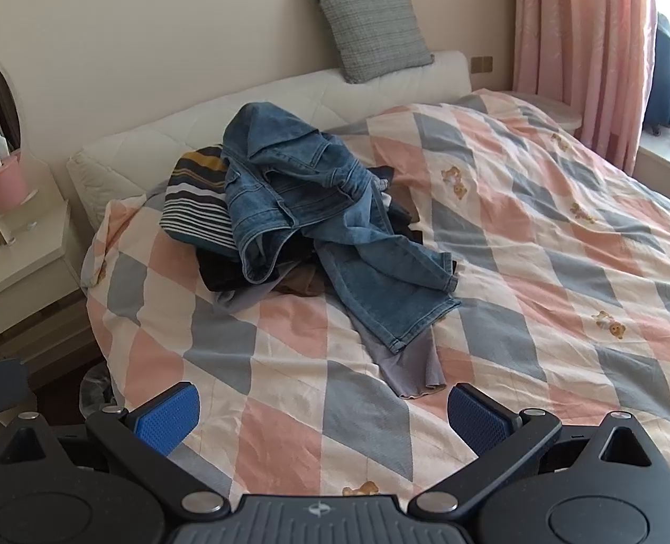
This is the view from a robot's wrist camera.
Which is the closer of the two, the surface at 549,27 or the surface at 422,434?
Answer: The closer one is the surface at 422,434.
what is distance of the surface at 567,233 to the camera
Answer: Maybe 769 millimetres.
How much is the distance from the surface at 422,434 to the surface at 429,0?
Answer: The distance is about 1496 millimetres.
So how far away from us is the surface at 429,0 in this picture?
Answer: Roughly 1243 millimetres.
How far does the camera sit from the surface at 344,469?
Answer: Its depth is about 456 millimetres.
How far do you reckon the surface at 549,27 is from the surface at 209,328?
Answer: Roughly 1719 millimetres in a straight line.
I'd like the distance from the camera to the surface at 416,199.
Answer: The depth is 834 millimetres.
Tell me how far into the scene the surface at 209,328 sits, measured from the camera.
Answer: Its depth is about 638 millimetres.
